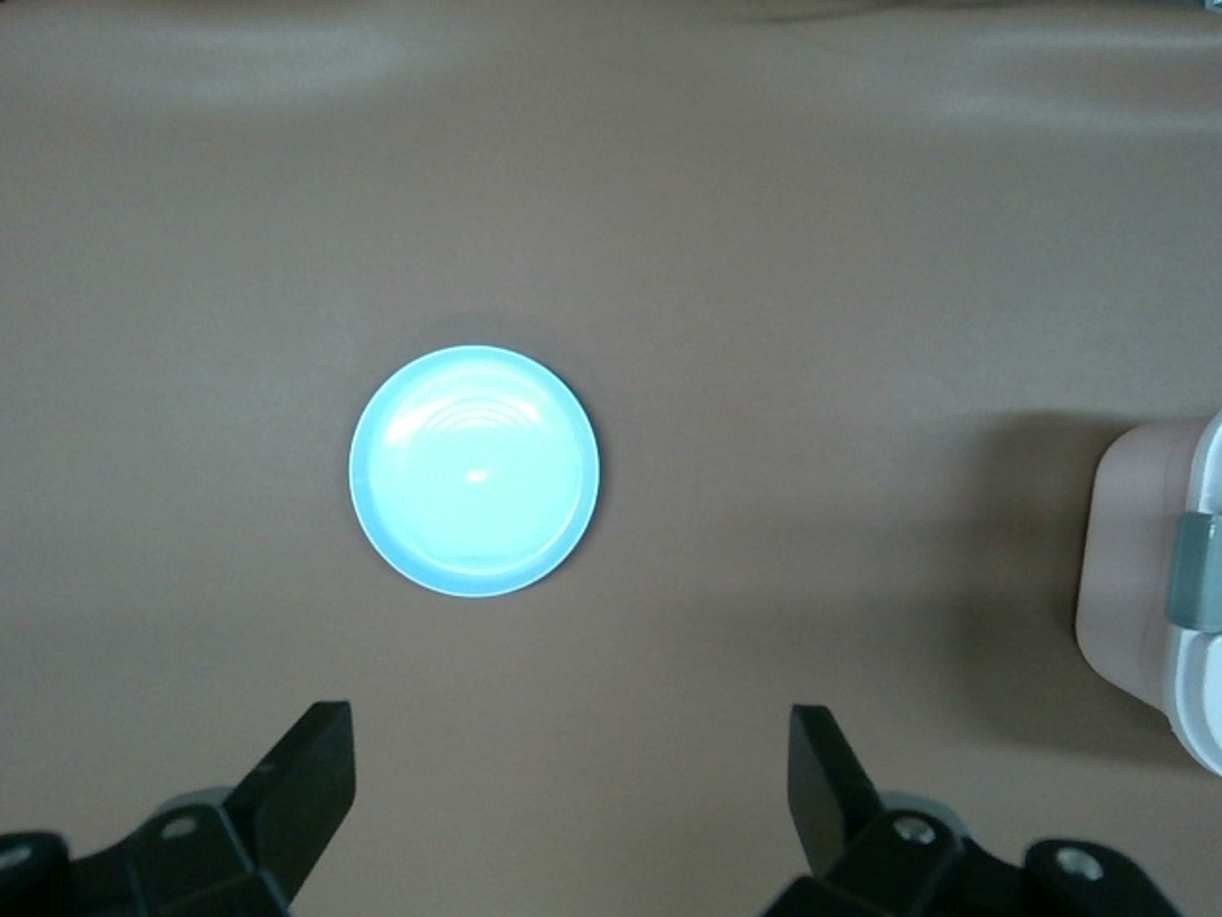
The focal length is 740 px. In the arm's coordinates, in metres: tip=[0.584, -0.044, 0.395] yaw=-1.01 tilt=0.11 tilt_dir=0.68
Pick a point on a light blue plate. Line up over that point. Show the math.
Light blue plate: pixel (472, 467)
Going straight down, the gripper lands at: (612, 560)
Gap right in the picture ≈ -0.104 m
Gap up in the picture ≈ 0.073 m
Picture right, in the arm's axes = (cos(yaw), sin(yaw)) = (cos(-1.01), sin(-1.01)) = (0.532, -0.847)
Picture up, in the arm's axes = (-sin(yaw), cos(yaw)) = (0.847, 0.532)
Move = gap right * picture right + gap up * picture up = -0.104 * (0.532, -0.847) + 0.073 * (0.847, 0.532) = (0.007, 0.127) m
Target = tip + move = (0.584, -0.044) + (0.007, 0.127) = (0.591, 0.083) m
Length of the move = sqrt(0.007^2 + 0.127^2) = 0.127 m
Already lined up (within 0.02 m)? 0.127 >= 0.02, so no
